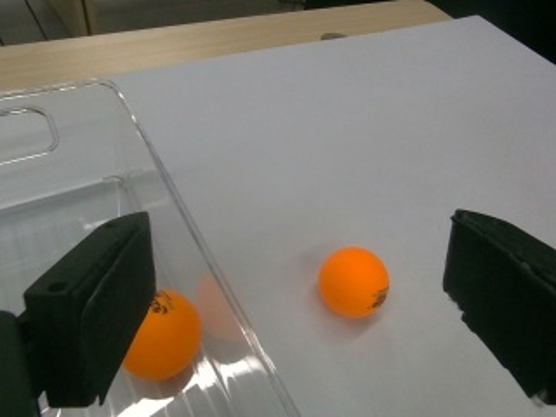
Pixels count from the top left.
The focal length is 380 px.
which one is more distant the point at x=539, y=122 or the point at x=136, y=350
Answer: The point at x=539, y=122.
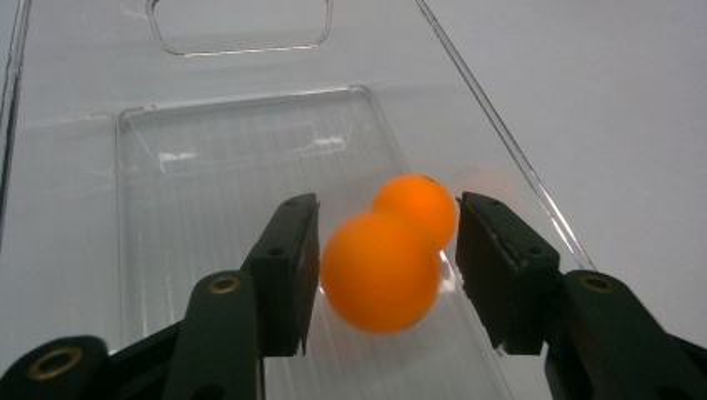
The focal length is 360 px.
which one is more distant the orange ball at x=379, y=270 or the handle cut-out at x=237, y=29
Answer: The handle cut-out.
